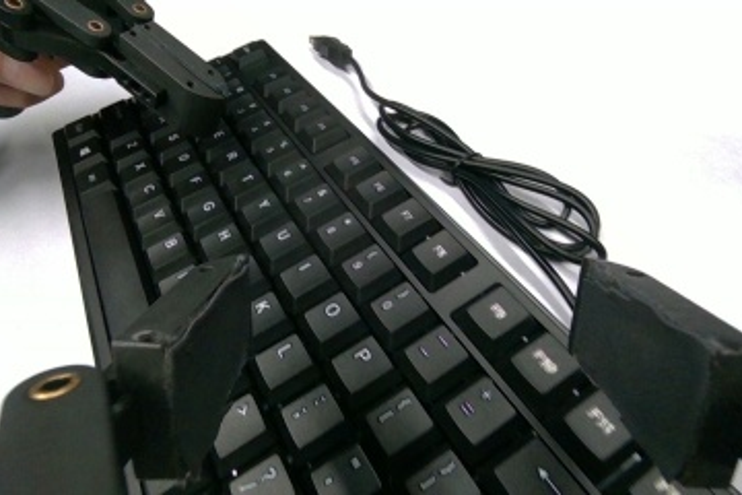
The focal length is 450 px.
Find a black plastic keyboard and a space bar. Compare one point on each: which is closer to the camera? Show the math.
Black plastic keyboard: at (413, 390), depth ≈ 12.6 cm
Space bar: at (116, 273), depth ≈ 16.8 cm
Compare the depths: 12.6 < 16.8
Closer: black plastic keyboard
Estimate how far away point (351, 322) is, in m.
0.137
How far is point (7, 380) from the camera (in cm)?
16.2
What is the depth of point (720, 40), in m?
0.241
